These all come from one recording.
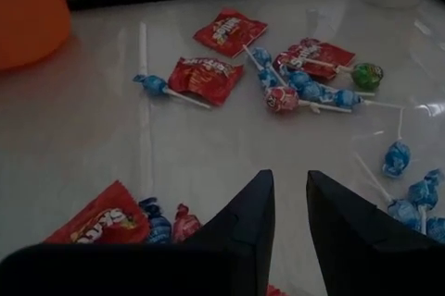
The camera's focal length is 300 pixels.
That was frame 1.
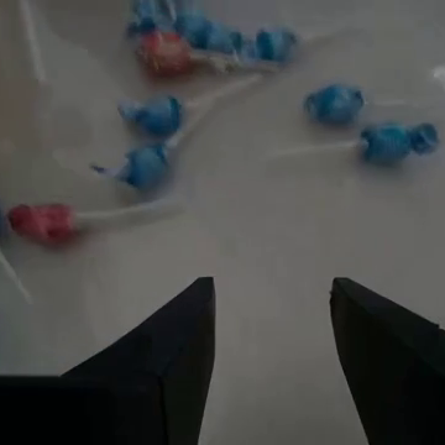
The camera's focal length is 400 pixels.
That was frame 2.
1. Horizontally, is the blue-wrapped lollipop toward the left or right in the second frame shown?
right
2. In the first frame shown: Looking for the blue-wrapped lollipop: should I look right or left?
right
